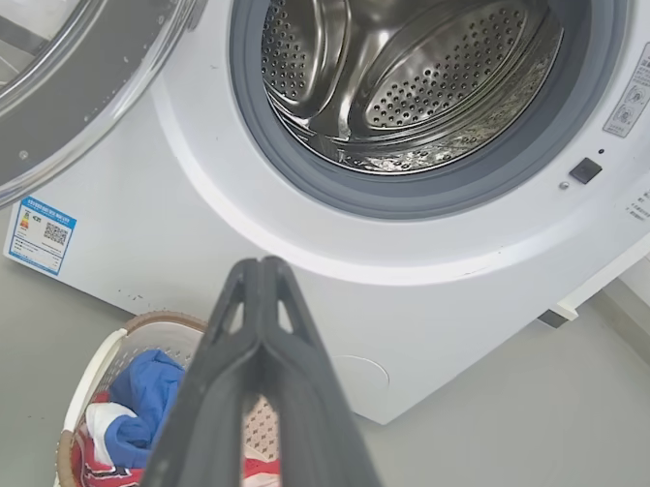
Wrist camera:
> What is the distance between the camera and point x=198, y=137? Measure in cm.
49.2cm.
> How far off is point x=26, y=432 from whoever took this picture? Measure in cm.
48.3cm.
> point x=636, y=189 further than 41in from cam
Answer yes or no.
No.
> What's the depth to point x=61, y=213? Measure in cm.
53.5cm.
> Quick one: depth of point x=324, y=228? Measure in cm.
55.4cm.
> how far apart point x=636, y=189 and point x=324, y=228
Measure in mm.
313mm.
